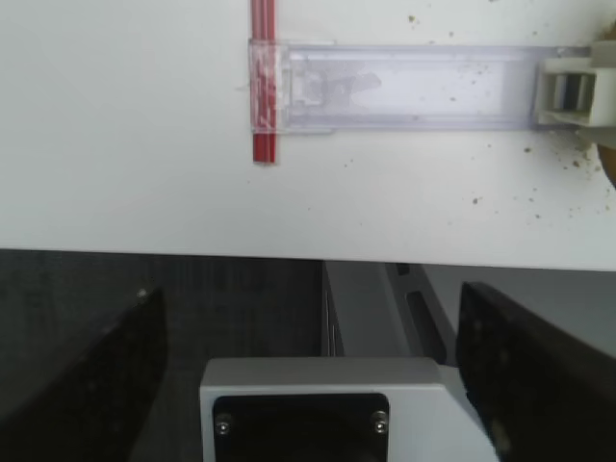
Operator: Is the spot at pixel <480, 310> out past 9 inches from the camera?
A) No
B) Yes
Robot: A
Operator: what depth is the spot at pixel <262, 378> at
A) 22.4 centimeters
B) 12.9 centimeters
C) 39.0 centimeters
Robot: A
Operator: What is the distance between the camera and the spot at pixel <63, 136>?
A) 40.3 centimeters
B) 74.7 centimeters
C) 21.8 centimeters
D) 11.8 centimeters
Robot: C
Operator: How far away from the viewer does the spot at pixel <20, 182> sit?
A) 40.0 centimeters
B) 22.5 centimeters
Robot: B
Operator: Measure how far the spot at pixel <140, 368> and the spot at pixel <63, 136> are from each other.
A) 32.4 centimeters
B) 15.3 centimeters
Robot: B
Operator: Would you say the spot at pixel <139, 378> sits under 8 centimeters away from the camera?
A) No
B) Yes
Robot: A
